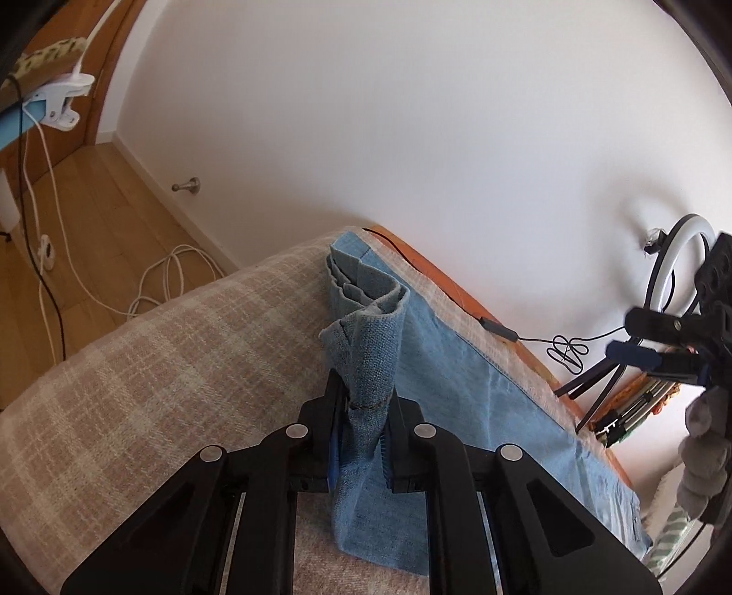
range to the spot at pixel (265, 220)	57.7 cm
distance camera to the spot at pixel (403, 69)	36.6 cm
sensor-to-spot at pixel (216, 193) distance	59.2 cm
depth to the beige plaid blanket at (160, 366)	11.7 cm
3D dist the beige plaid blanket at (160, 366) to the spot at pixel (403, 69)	54.0 cm
